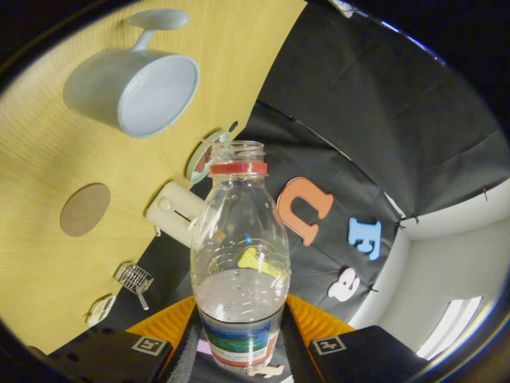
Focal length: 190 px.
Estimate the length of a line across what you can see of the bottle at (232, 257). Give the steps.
Actual span: about 5.5 cm
Opposite edges: (191, 261), (288, 252)
Apparent span = sqrt((288 - 191)^2 + (261 - 252)^2) = 97 px
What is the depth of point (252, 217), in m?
0.10
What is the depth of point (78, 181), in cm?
18.1
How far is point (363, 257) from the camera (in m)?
1.11
